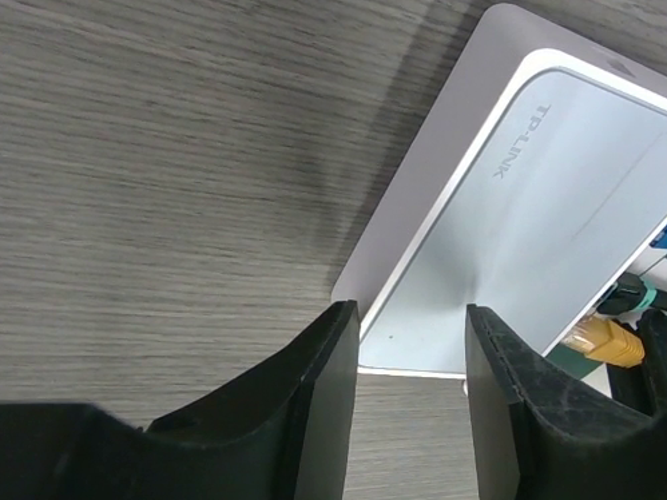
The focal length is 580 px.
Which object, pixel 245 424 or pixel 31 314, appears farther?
pixel 31 314

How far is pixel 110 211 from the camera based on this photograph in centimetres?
14.2

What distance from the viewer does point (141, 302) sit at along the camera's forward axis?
0.541ft

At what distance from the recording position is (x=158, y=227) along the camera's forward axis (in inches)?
5.81

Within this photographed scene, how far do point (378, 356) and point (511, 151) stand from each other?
0.07 metres

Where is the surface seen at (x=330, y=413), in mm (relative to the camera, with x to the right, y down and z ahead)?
(0, 28, 102)

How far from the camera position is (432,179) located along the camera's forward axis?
0.424 ft

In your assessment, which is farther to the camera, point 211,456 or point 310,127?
point 310,127

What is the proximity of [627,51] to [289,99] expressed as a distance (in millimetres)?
82

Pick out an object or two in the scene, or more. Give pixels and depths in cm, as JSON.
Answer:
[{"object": "white rectangular plastic network switch", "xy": [548, 183], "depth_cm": 12.7}]

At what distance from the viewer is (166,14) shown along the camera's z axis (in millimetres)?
112

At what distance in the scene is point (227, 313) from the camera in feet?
0.57

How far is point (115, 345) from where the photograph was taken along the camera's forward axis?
0.576 feet

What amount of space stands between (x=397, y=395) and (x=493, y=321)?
11.3 centimetres

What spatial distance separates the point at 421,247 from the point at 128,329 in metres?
0.09

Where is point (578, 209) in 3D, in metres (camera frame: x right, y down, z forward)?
(0.060, -0.010, 0.135)

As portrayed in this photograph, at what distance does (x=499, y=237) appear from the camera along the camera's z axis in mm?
138

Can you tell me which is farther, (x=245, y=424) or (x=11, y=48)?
(x=11, y=48)
